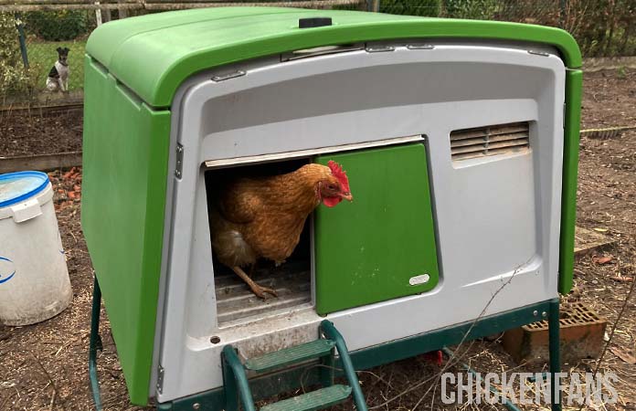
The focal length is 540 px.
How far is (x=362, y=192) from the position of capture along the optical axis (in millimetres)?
1534

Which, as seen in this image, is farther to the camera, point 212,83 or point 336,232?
point 336,232

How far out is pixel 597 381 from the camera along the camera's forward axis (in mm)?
2732

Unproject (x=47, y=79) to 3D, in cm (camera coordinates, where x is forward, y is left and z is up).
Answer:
(689, 344, 160)

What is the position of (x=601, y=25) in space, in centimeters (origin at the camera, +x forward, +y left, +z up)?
(944, -494, 314)

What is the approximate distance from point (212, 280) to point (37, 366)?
2079mm

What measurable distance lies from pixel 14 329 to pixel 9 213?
0.85m

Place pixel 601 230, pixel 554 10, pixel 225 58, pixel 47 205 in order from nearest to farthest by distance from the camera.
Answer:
1. pixel 225 58
2. pixel 47 205
3. pixel 601 230
4. pixel 554 10

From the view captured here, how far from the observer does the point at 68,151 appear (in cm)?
568

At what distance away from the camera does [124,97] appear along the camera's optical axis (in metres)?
1.47

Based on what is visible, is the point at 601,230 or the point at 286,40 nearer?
the point at 286,40

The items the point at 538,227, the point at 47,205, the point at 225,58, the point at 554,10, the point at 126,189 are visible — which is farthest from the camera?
the point at 554,10

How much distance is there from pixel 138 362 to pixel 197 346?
155mm

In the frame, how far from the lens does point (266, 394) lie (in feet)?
5.14

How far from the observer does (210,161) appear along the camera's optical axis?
4.31ft

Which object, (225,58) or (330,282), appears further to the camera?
(330,282)

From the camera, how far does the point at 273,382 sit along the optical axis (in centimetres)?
157

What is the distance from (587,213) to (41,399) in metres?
4.22

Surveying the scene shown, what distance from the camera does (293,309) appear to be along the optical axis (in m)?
1.64

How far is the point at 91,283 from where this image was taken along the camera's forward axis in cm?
375

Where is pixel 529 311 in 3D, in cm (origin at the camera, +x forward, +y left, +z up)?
(189, -74, -37)

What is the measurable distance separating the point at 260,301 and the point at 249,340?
229 mm

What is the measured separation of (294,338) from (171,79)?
802 millimetres
